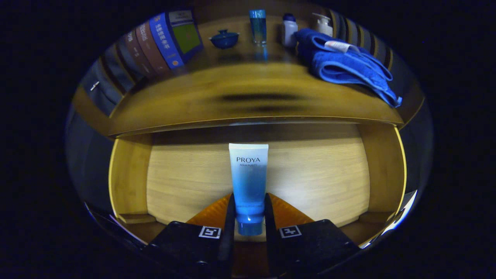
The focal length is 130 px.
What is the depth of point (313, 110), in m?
0.104
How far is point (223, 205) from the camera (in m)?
0.107
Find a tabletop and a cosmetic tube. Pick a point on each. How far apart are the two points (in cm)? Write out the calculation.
Tabletop: at (217, 100), depth ≈ 12.0 cm
Cosmetic tube: at (248, 182), depth ≈ 11.3 cm
Difference in the image plane ≈ 9.7 cm
Depth difference = 12.0 − 11.3 = 0.7 cm
Total distance = √(difference in the image plane² + depth difference²) = √(9.7² + 0.7²) = 9.7 cm
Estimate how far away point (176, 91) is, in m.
0.141
